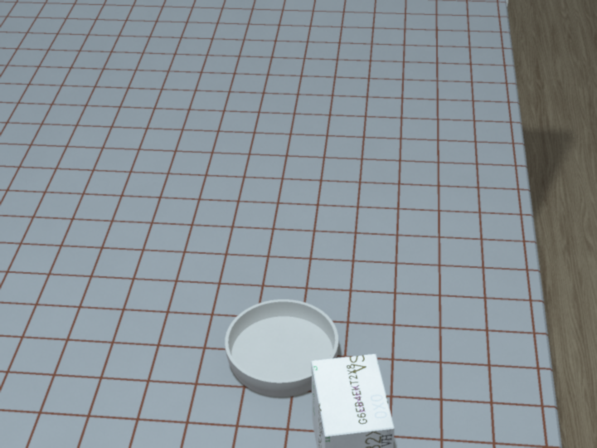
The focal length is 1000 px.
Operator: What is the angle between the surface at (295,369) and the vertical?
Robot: About 90 deg.
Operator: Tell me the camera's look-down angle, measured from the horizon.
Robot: About 40 deg.
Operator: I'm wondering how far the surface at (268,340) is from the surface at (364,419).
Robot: About 17 centimeters.
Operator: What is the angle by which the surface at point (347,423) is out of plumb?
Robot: About 90 deg.
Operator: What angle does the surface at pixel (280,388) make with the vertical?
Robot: About 6 deg.
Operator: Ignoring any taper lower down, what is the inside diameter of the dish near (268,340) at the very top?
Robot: About 9 centimeters.
